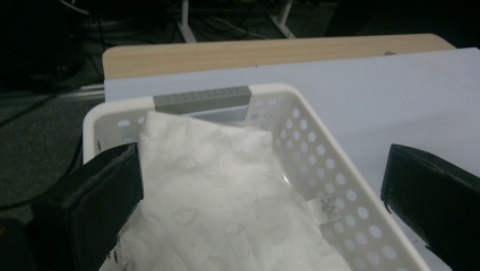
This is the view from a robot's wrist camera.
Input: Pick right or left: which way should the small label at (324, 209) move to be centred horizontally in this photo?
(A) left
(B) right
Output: A
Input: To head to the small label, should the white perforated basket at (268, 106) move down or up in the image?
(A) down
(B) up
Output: A
